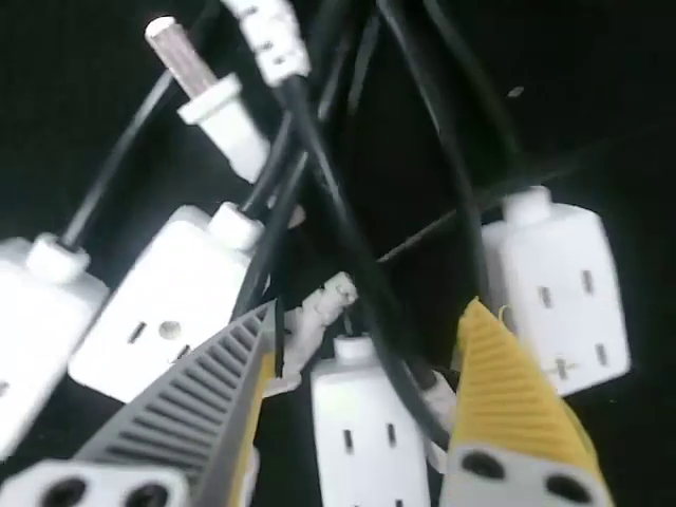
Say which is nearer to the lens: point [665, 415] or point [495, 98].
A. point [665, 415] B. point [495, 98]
B
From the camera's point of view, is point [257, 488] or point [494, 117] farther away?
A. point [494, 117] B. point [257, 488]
B
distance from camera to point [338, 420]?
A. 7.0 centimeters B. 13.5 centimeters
B
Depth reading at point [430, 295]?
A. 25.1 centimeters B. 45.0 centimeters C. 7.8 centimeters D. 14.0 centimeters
D
